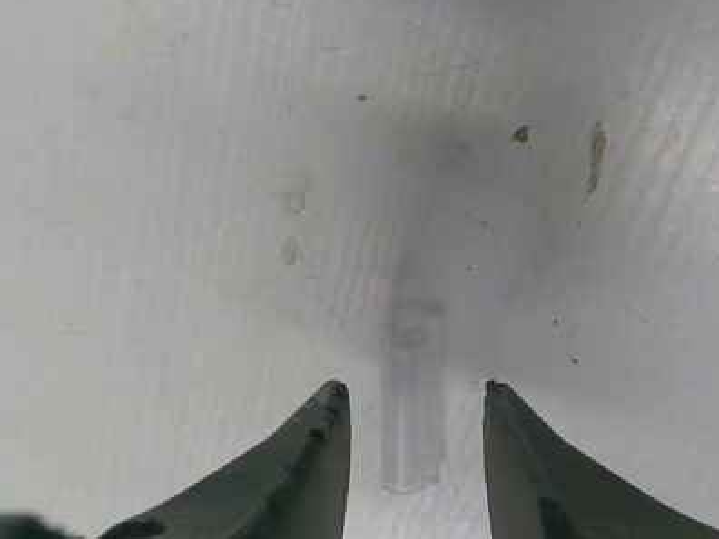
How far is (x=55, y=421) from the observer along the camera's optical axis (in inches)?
8.06

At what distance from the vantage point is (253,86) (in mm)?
161

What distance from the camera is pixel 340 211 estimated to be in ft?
0.543

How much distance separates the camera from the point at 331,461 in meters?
0.112

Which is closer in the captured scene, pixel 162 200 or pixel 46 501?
pixel 162 200

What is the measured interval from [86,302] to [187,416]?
0.040m

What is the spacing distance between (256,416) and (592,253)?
3.78 inches

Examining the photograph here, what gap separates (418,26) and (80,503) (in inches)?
6.53

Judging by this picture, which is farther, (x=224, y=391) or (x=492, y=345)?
(x=224, y=391)

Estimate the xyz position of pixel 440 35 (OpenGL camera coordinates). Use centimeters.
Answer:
(1.7, 4.8, -14.8)

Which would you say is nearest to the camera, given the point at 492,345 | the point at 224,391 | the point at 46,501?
the point at 492,345

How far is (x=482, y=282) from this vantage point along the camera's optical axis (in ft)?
0.533

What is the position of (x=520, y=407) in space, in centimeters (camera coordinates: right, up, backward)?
(2.8, -2.4, -12.1)

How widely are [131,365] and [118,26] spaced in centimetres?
8.5

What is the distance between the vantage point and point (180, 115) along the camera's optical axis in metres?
0.168

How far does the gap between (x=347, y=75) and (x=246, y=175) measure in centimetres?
3.3

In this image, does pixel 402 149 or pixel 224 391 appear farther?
pixel 224 391

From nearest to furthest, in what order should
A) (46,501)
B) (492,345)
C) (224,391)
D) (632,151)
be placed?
(632,151)
(492,345)
(224,391)
(46,501)

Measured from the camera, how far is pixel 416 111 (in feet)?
0.507

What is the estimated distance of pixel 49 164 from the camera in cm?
18.0

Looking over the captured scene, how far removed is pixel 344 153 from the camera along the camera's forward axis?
16.1 centimetres

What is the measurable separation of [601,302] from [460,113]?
53 millimetres

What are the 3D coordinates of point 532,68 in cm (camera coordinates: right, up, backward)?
(3.6, 4.2, -14.6)
